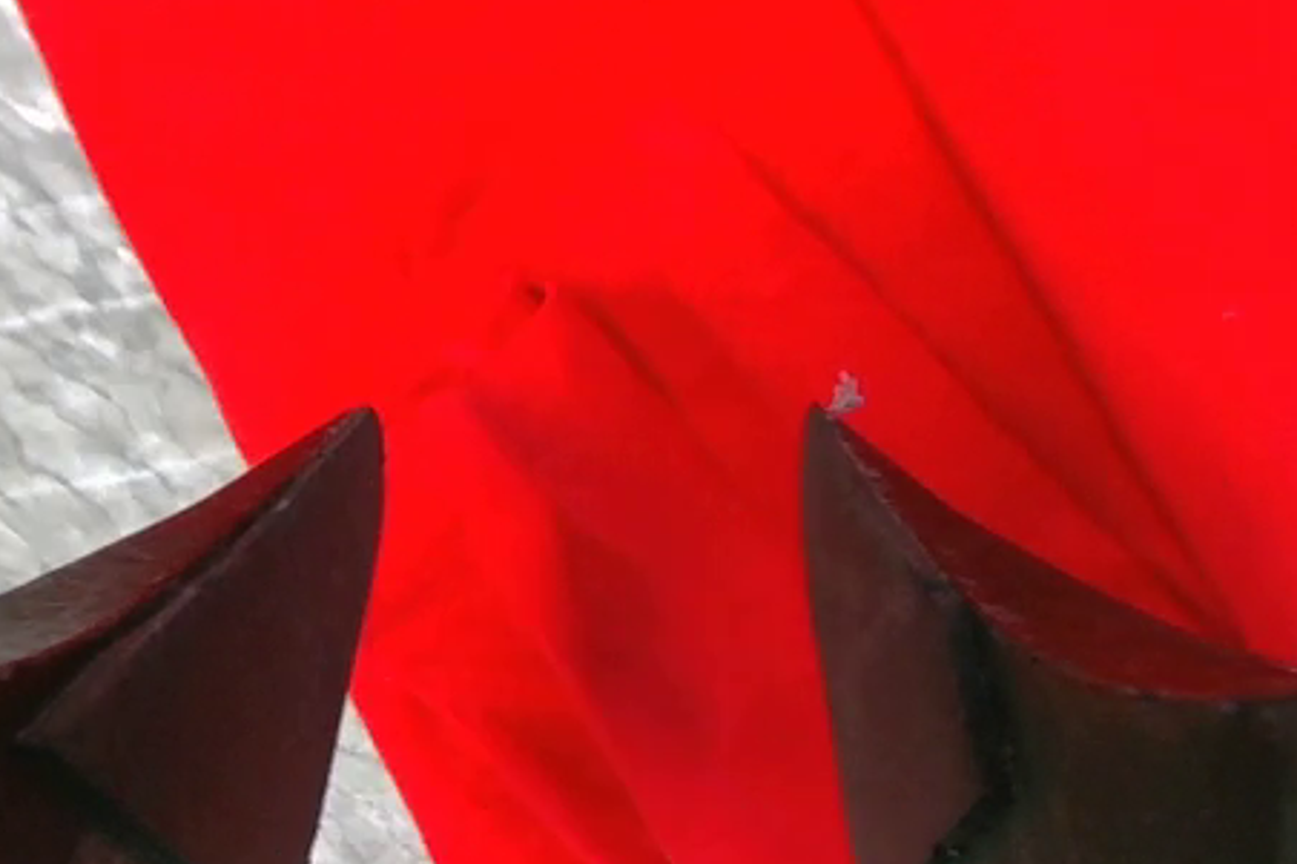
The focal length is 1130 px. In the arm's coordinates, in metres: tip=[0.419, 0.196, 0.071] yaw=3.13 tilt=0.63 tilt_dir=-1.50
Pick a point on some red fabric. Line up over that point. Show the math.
Red fabric: at (592, 33)
Going straight down, the gripper lands at: (611, 344)
Gap right in the picture: about -0.004 m
Gap up in the picture: about 0.051 m
Picture right, in the arm's axes = (cos(yaw), sin(yaw)) = (cos(3.13), sin(3.13)) = (-1.000, 0.012)
Picture up, in the arm's axes = (-sin(yaw), cos(yaw)) = (-0.012, -1.000)
Move = gap right * picture right + gap up * picture up = -0.004 * (-1.000, 0.012) + 0.051 * (-0.012, -1.000) = (0.003, -0.051) m
Goal = tip + move = (0.419, 0.196) + (0.003, -0.051) = (0.422, 0.145) m
Distance to move = sqrt(0.003^2 + (-0.051)^2) = 0.051 m
Lined up to begin with (within 0.02 m)? 0.051 >= 0.02, so no
